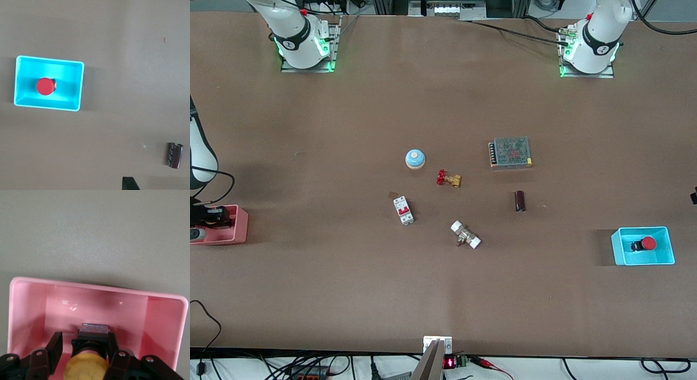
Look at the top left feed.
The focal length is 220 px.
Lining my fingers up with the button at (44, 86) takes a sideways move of 5.1 centimeters to the left.
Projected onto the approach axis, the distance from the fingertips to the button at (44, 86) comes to 30.5 centimeters.
